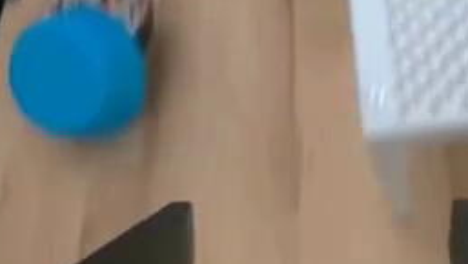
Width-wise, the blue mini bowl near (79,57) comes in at 111 mm.
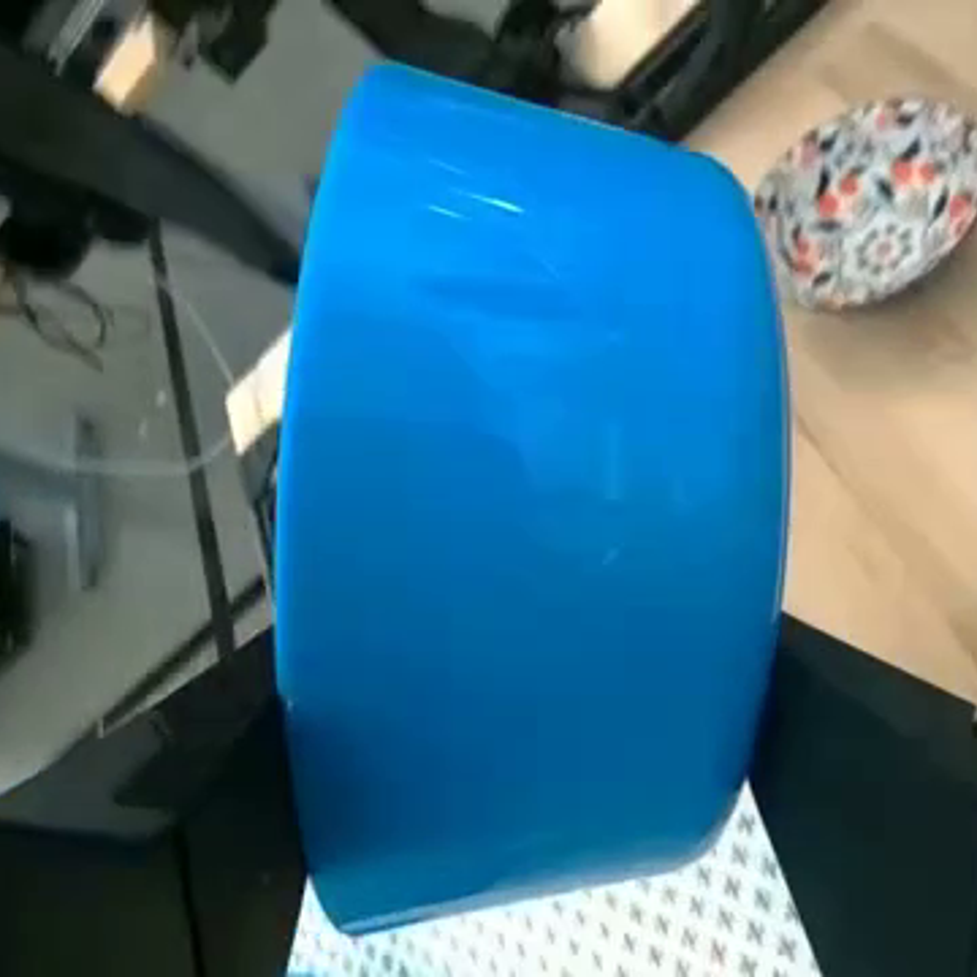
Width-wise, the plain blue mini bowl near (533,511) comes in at 46 mm.
